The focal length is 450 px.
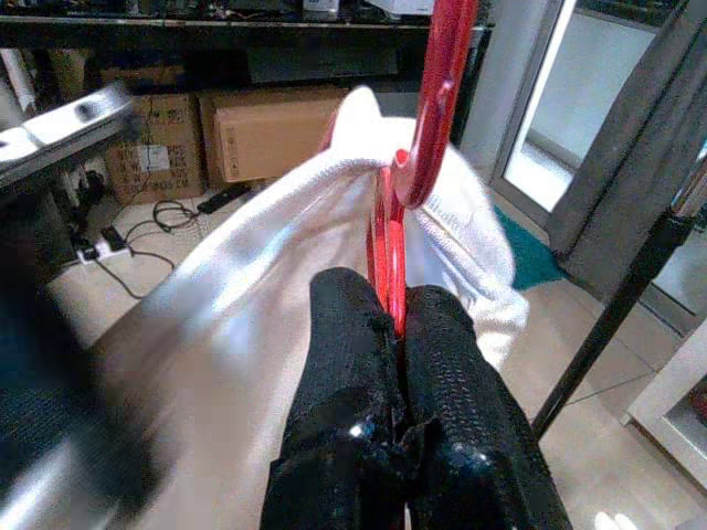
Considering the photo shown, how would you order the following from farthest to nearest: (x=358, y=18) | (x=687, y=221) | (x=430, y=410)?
1. (x=358, y=18)
2. (x=687, y=221)
3. (x=430, y=410)

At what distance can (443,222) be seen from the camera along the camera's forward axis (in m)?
0.122

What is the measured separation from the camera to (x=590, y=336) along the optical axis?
1.746 ft

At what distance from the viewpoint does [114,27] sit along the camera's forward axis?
1.020m

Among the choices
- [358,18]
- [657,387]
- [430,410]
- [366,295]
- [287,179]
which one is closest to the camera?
[430,410]

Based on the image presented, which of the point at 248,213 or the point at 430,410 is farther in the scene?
the point at 248,213

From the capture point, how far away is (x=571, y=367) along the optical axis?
567 mm

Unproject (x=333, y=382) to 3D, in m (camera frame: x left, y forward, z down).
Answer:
(0.002, 0.063, 0.017)

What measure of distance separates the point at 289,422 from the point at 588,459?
3.545 ft

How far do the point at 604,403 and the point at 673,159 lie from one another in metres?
0.590

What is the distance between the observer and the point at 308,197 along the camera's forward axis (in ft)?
0.401

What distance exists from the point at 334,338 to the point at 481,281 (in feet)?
0.227

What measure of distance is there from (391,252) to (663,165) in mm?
1217

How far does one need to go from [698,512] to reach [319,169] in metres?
1.141

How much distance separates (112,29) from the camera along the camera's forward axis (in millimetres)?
1023

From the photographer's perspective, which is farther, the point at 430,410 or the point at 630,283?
the point at 630,283

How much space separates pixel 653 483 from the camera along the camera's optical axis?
906 millimetres

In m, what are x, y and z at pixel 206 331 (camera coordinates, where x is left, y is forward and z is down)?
(0.043, 0.133, 0.021)

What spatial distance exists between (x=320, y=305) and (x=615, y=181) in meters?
1.303

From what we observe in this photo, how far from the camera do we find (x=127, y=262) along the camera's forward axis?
1353mm

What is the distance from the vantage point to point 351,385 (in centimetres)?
6.2

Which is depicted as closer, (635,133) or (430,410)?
(430,410)

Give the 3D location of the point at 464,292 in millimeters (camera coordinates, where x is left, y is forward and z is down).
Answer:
(-33, 129, 9)
